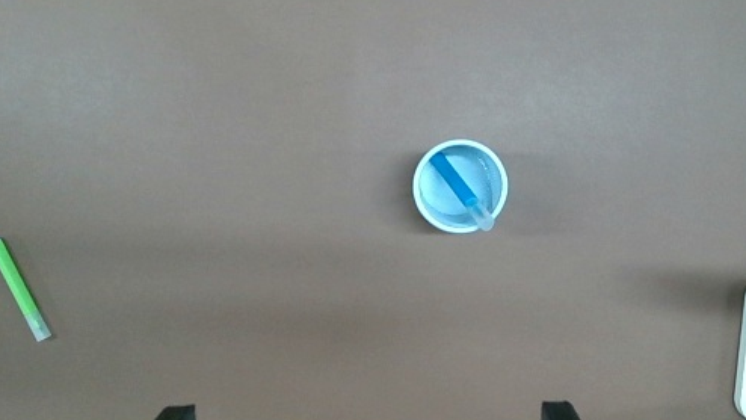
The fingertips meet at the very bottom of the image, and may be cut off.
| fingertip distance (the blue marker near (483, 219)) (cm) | 40.6 |
